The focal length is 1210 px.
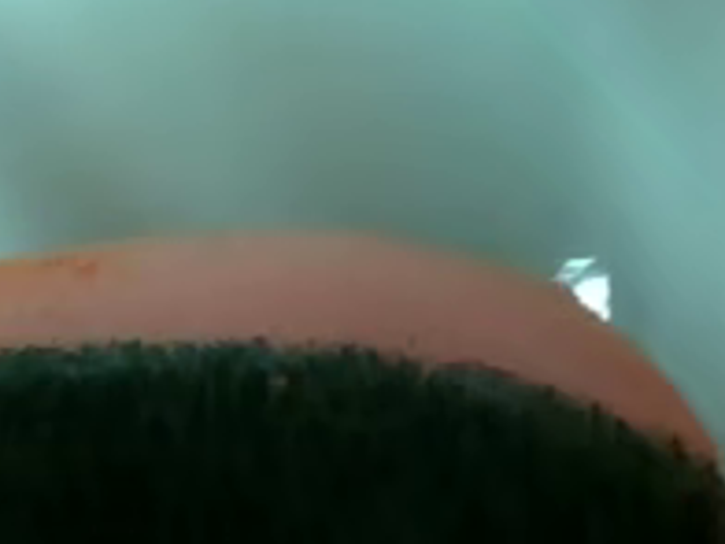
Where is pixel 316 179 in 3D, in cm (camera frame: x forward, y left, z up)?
(12.8, 0.5, 0.9)

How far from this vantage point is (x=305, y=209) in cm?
12.8

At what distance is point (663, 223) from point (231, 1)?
2.13 inches

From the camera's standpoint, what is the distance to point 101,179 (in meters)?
0.117

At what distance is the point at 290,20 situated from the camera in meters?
0.126

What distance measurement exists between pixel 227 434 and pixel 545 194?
7.4 centimetres

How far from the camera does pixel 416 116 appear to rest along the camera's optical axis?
132 mm

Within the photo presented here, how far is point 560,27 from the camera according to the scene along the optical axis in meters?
0.137

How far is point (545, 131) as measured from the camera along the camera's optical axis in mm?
137

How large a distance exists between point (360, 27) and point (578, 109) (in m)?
0.027

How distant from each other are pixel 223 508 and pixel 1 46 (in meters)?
0.059

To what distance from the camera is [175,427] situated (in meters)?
0.071

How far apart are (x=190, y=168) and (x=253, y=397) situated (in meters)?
0.054

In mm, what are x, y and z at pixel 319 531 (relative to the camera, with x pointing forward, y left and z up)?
(72, 3, -16)

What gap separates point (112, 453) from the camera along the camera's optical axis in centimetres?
7.0

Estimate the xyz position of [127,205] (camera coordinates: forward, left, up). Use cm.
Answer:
(11.8, 2.3, 0.6)

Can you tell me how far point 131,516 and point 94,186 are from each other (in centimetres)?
5.3

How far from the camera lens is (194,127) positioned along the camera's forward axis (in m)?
0.121
